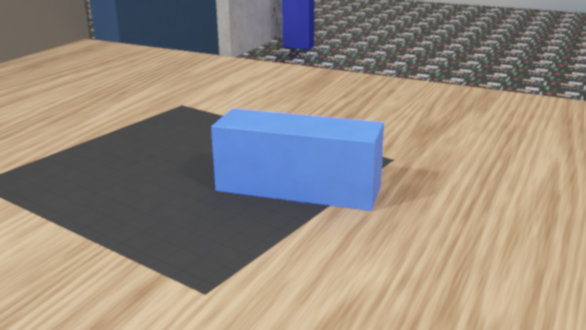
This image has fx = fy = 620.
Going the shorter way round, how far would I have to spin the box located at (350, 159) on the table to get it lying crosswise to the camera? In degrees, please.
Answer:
17
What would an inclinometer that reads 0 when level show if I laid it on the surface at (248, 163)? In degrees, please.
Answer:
90
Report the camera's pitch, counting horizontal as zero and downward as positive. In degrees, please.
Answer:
24
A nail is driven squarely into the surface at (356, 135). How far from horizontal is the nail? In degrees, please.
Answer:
89
